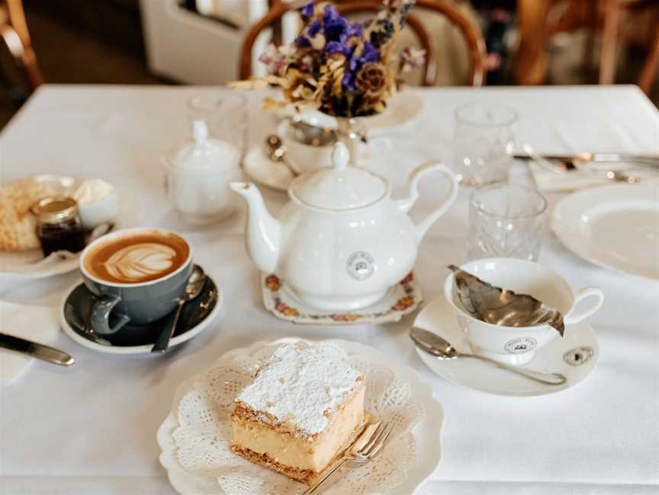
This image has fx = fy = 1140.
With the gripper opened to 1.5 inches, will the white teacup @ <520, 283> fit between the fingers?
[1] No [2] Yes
1
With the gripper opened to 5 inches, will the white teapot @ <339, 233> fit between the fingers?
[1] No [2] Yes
1
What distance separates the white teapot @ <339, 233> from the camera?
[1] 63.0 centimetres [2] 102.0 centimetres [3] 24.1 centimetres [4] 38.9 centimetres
2
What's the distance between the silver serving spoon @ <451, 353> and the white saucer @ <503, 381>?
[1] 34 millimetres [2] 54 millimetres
2
